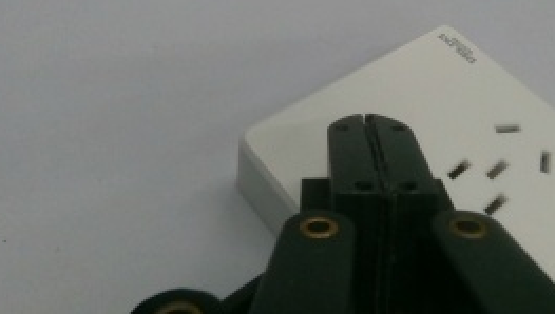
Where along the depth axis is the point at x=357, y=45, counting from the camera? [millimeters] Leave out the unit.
173
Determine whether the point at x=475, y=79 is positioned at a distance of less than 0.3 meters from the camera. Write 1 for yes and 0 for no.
1
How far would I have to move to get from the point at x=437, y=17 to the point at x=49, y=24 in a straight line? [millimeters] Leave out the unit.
150
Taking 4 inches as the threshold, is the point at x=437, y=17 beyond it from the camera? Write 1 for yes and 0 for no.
1
